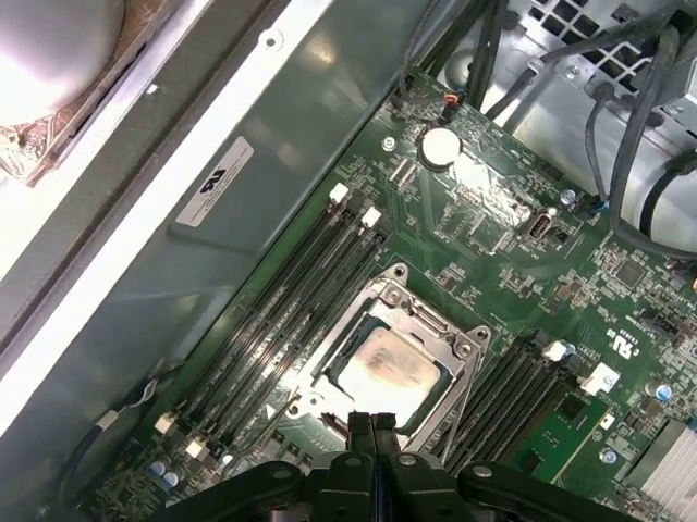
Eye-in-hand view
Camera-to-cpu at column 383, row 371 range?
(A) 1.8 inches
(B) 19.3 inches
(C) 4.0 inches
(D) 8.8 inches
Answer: D
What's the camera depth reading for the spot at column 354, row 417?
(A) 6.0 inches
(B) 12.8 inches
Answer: A
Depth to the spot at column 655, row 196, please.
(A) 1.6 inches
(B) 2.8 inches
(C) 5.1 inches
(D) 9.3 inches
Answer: D
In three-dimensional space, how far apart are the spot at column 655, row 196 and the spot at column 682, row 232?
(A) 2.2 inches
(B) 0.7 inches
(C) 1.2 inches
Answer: C
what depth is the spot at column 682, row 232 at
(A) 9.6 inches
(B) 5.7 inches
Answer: A
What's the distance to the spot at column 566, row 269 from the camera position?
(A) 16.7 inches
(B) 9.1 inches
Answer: B
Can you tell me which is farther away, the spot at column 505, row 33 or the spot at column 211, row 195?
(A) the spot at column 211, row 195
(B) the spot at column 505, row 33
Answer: B
